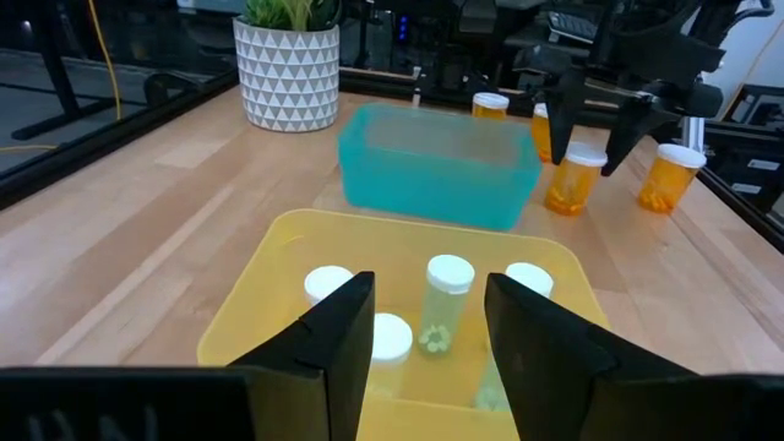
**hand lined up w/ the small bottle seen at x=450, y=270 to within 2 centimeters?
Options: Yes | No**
No

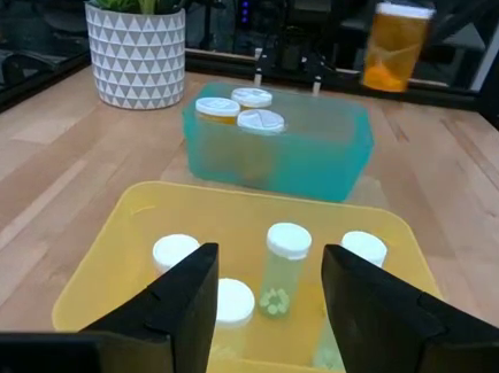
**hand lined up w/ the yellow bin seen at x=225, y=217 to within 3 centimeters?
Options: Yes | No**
No

